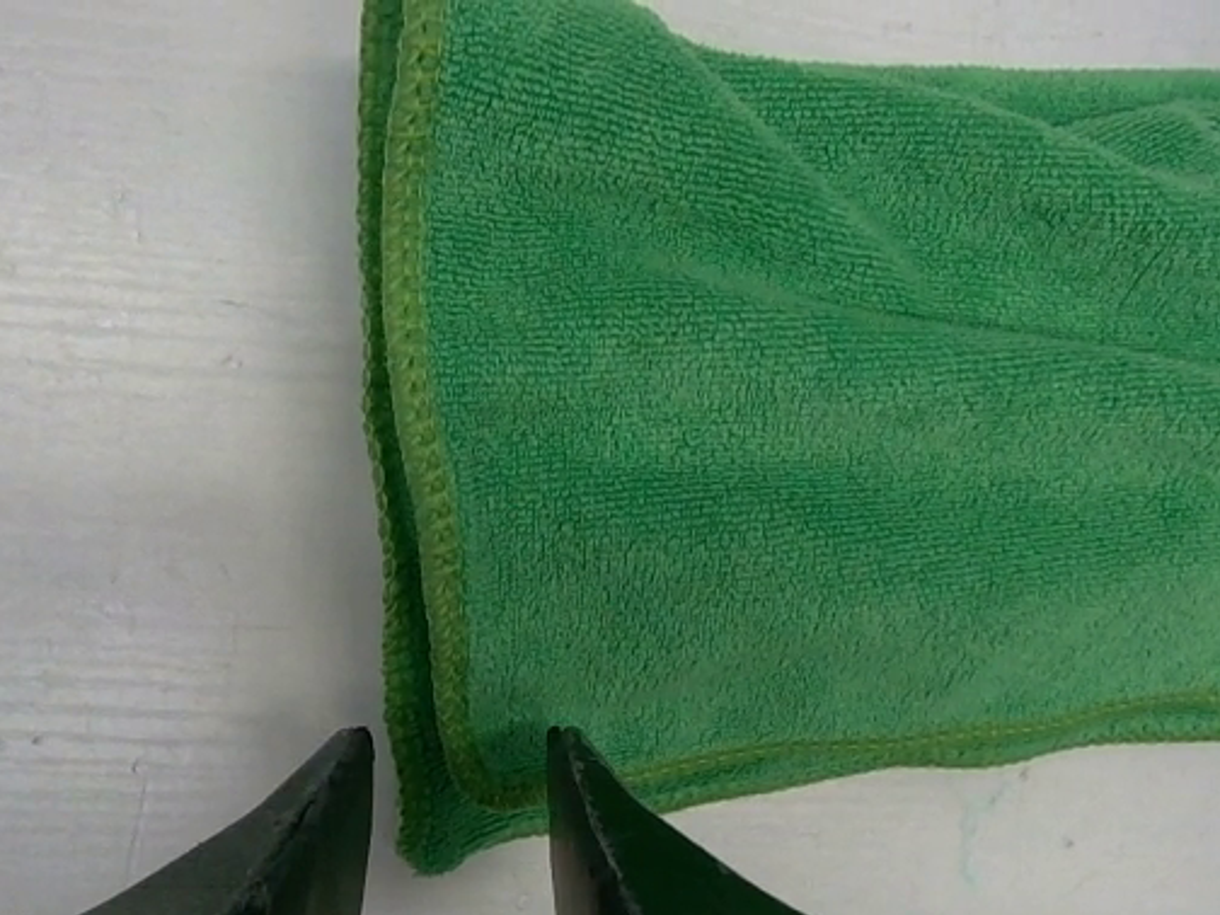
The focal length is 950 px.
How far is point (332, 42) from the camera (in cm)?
15.7
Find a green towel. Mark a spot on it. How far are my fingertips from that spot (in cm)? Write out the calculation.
Where the fingertips would meet: at (462, 745), depth ≈ 14.8 cm
Green towel: at (819, 412), depth ≈ 15.9 cm
Forward = object depth - fingertip depth = 15.9 - 14.8 = 1.1 cm
Right of the fingertips ≈ 6.0 cm
Down from the fingertips ≈ -5.4 cm
Straight-line distance = √(forward² + right² + down²) = √(1.1² + 6.0² + (-5.4)²) = 8.1 cm
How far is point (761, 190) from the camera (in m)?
0.153
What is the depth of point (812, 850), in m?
0.192
